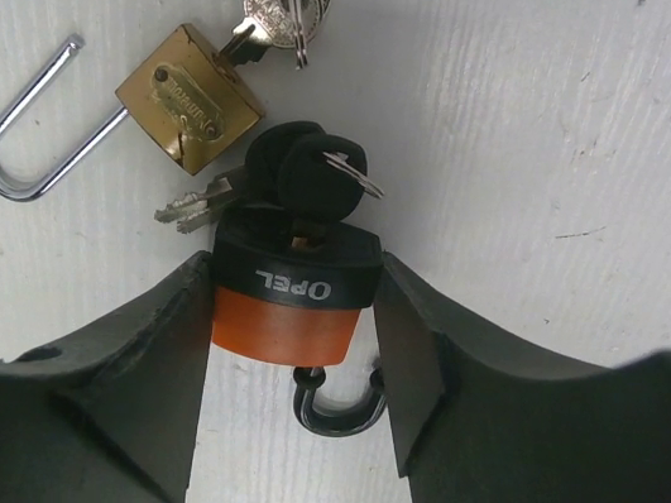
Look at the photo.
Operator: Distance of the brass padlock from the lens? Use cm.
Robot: The depth is 12cm.
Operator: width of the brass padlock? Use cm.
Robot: 3cm or so.
